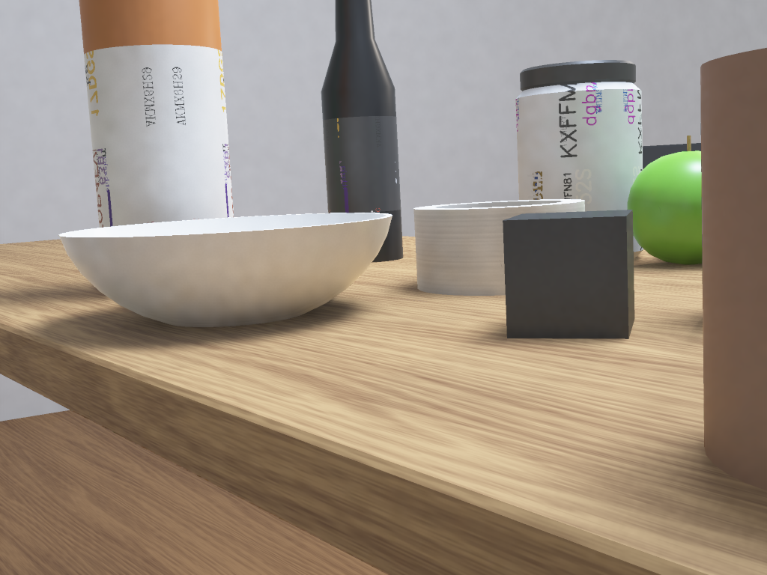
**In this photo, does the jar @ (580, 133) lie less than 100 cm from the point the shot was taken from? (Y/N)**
Y

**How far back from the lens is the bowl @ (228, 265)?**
roughly 40.3 cm

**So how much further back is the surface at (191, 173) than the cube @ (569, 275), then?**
roughly 21.2 cm

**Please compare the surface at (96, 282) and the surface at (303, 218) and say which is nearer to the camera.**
the surface at (96, 282)

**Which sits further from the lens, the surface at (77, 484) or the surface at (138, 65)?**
the surface at (77, 484)

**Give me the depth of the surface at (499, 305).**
roughly 47.1 cm

